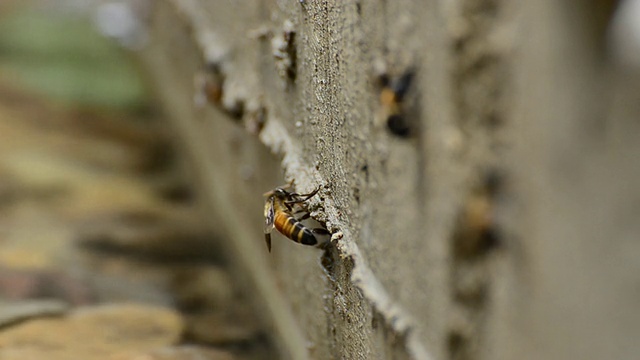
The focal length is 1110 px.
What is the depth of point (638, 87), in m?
0.108
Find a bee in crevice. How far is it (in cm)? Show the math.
Location: (287, 217)
Opposite edges: (267, 192), (314, 244)
Size in the image = sqrt((314 - 267)^2 + (244 - 192)^2) = 70 px
Real size ≈ 1.1 cm
Depth = focal length * real size / size in the image = 1110 * 1.1 / 70 = 17.4 cm
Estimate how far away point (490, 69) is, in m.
0.124
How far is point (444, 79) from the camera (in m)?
0.130
